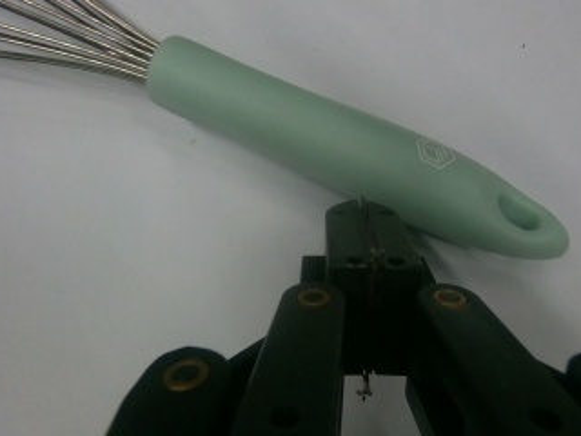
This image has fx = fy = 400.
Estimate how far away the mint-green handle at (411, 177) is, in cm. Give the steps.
Physical size: about 12.6 cm
Edge pixels: (152, 60), (566, 247)
Size in the image = sqrt((566 - 152)^2 + (247 - 60)^2) = 454 px
Distance = focal length * physical size / size in the image = 400 * 12.6 / 454 = 11.1 cm
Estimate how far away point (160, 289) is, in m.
0.119
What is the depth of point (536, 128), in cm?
13.2
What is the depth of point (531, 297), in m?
0.118
